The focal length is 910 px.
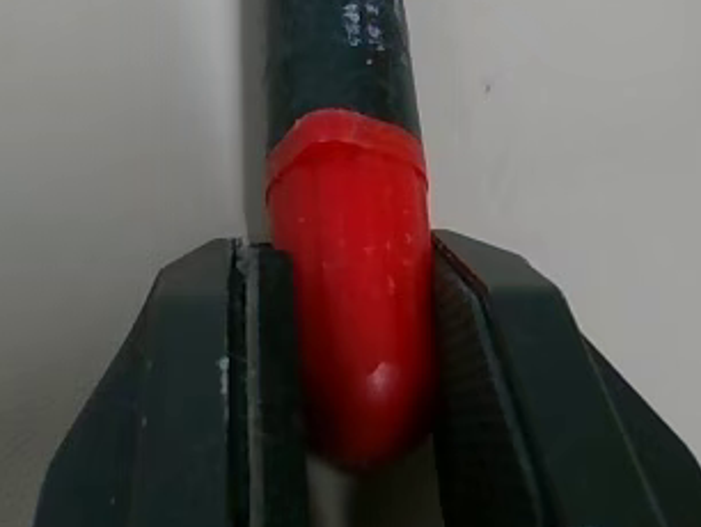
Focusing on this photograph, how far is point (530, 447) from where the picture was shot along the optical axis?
0.066 m

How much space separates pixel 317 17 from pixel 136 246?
3.3 cm

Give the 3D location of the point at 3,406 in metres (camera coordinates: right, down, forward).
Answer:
(-0.036, 0.015, 0.092)

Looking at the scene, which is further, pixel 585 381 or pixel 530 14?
pixel 530 14

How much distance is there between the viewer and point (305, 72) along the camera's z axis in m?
0.095

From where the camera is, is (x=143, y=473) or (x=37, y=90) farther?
(x=37, y=90)

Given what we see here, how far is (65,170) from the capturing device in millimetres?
105

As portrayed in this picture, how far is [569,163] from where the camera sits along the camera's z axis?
116 millimetres

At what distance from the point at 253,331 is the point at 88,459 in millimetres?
17

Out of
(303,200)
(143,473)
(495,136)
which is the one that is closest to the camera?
(143,473)

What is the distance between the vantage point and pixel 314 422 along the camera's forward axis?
3.25 inches

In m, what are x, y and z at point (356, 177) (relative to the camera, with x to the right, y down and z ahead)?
(0.000, -0.008, 0.088)

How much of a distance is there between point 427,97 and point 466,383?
0.052 meters

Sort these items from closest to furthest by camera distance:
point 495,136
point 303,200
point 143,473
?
point 143,473 → point 303,200 → point 495,136

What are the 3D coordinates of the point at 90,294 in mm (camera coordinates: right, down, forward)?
(-29, 3, 99)

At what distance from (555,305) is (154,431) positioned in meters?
0.034

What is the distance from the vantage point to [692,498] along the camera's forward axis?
0.066 m

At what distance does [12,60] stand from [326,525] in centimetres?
6.9

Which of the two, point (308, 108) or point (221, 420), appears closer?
point (221, 420)

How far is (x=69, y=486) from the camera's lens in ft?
0.203

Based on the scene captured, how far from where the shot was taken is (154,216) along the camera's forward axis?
4.09 inches

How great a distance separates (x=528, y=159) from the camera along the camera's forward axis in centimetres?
11.5
